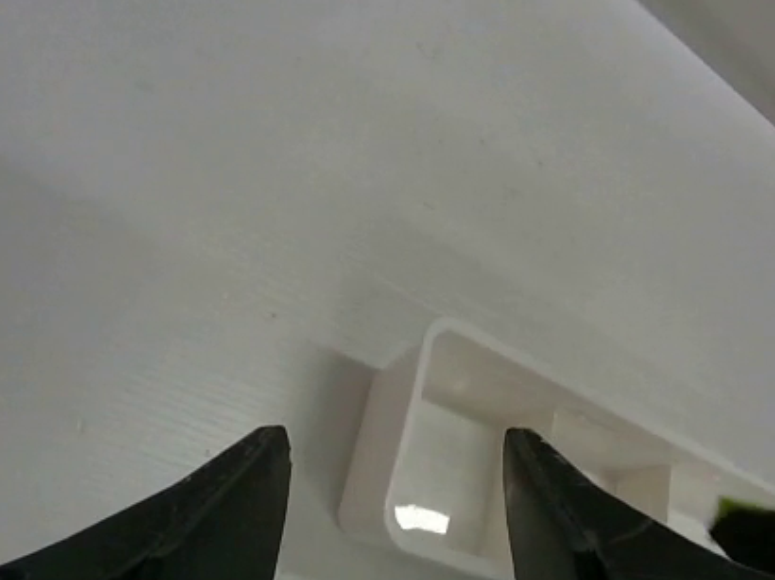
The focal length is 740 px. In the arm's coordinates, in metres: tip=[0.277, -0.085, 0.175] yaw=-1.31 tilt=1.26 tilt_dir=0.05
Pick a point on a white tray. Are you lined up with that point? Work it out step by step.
White tray: at (424, 482)
Going straight down, the gripper lands at: (178, 518)
Error right in the image ≈ 0.113 m
Error up in the image ≈ 0.023 m
Image right, in the arm's axes = (cos(yaw), sin(yaw)) = (cos(-1.31), sin(-1.31)) = (0.258, -0.966)
Image up, in the arm's axes = (-sin(yaw), cos(yaw)) = (0.966, 0.258)
Move = error right × image right + error up × image up = 0.113 × (0.258, -0.966) + 0.023 × (0.966, 0.258) = (0.051, -0.103) m
Goal = tip + move = (0.277, -0.085) + (0.051, -0.103) = (0.328, -0.188) m
Distance to move = √(0.051² + (-0.103)²) = 0.115 m
Lined up (within 0.02 m)? 0.115 ≥ 0.02, so no
